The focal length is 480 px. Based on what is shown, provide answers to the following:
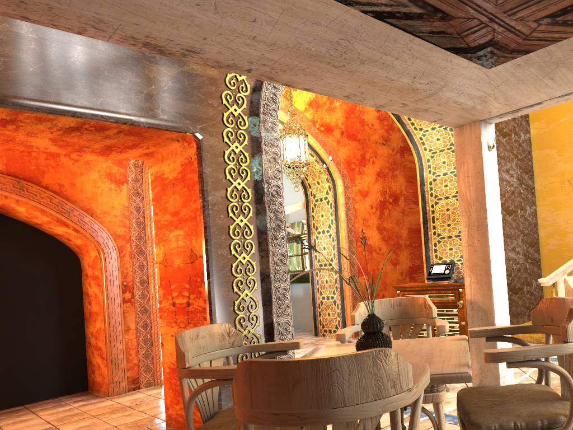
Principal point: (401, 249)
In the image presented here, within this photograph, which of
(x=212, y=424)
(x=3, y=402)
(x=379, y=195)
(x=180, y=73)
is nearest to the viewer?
(x=212, y=424)

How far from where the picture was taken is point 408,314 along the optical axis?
3696 mm

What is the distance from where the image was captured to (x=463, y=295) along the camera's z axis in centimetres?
713

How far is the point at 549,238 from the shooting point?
8.80 meters

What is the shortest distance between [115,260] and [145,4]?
567 cm

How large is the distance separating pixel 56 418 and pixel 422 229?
5.55 meters

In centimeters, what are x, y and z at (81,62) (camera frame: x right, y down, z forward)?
(-240, -139, 355)

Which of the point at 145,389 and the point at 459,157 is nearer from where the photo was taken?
the point at 459,157

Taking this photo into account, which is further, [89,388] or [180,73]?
[89,388]

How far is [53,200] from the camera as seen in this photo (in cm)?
600

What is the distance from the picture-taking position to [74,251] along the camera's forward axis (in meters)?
6.81

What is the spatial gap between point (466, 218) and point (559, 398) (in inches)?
64.8

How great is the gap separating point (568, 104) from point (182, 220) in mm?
6808

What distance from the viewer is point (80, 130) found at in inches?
149

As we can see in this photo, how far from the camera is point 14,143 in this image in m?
3.96

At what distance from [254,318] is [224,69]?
2650 mm

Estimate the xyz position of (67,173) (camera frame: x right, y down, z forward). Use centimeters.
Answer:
(-432, -98, 616)

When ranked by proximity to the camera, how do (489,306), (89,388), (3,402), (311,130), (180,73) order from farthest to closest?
(311,130) → (89,388) → (3,402) → (180,73) → (489,306)

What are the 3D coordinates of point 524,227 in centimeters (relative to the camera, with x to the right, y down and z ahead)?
(220, -39, 853)

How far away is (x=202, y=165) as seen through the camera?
419cm

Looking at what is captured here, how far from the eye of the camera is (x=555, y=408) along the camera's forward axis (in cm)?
235

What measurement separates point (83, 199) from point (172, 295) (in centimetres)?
279

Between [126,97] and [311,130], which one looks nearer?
[126,97]
